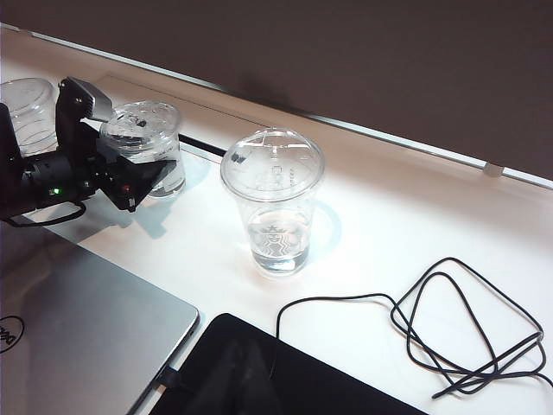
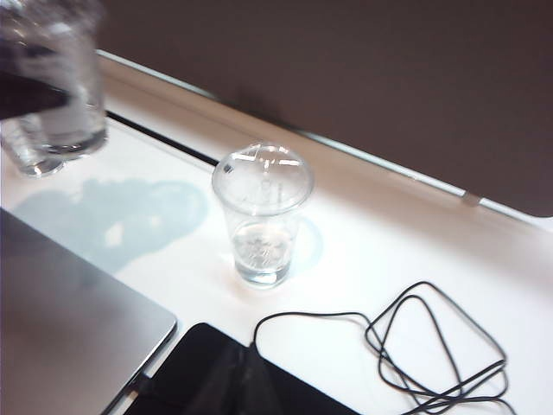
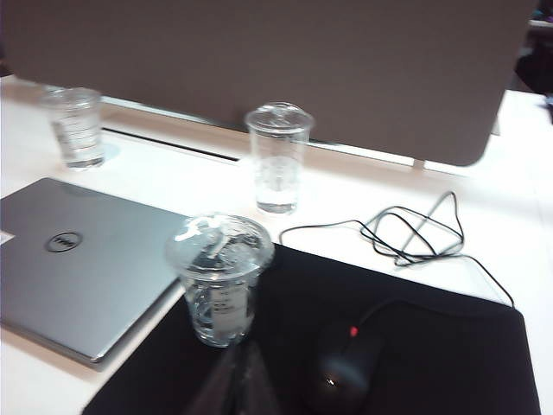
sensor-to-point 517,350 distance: 395 mm.
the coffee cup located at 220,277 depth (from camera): 320 mm.
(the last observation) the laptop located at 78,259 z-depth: 463 mm.
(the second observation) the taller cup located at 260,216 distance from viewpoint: 339 mm.
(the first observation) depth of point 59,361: 373 mm.
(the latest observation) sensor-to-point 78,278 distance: 437 mm.
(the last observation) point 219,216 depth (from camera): 378 mm.
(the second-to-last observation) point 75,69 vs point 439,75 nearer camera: Point 75,69.
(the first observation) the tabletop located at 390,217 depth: 493 mm.
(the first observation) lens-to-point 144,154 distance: 456 mm.
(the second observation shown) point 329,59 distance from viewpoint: 519 mm.
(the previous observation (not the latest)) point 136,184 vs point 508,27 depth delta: 172 mm.
